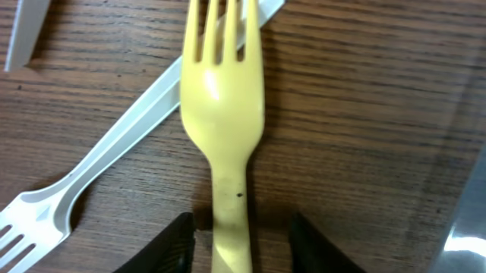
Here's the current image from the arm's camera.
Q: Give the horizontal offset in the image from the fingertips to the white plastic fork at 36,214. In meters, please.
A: It comes to 0.082 m left.
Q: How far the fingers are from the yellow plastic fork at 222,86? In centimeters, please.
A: 5.4 cm from the fingertips.
